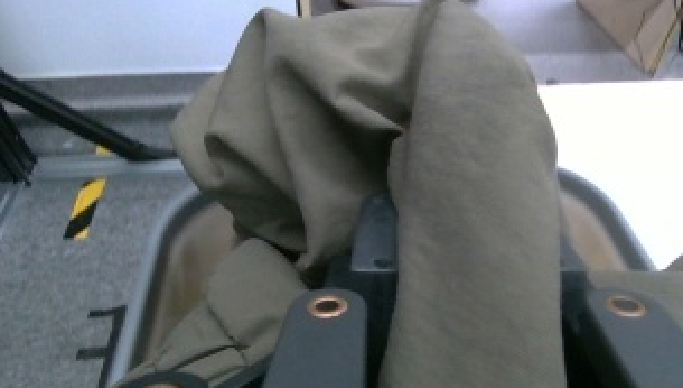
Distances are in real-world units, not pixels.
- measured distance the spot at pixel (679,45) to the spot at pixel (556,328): 1.938 meters.
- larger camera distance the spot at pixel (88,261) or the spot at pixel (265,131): The spot at pixel (88,261).
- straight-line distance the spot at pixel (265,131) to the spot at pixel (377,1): 1.731 meters.
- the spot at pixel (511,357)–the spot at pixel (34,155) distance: 1.503 meters.
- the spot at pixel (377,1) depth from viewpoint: 1.722 meters.
